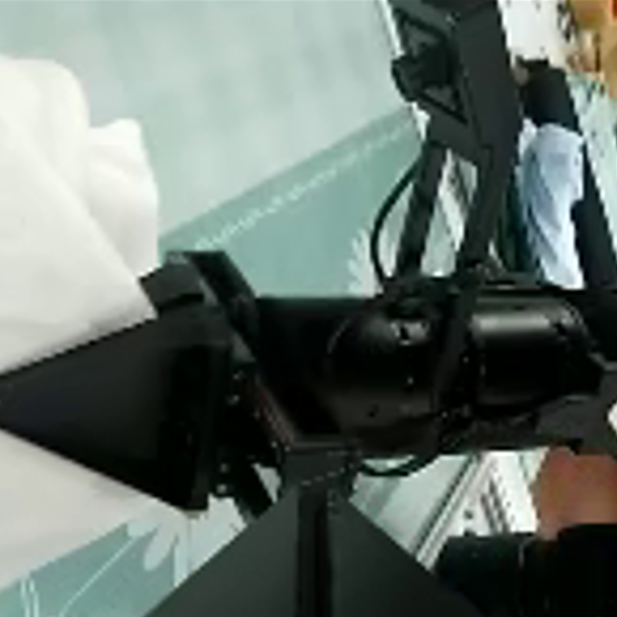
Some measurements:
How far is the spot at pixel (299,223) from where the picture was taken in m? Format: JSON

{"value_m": 0.745}

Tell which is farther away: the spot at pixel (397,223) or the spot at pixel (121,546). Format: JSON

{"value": "spot at pixel (397,223)"}

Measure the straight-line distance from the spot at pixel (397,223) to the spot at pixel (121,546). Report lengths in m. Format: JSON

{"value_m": 0.458}

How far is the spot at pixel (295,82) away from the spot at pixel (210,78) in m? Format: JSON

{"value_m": 0.117}

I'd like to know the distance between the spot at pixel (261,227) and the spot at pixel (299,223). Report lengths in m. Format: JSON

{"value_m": 0.054}

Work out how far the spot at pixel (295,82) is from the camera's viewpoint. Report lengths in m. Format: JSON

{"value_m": 0.779}

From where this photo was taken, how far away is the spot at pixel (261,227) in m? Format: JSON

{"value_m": 0.698}

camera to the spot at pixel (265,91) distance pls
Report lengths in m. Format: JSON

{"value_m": 0.739}

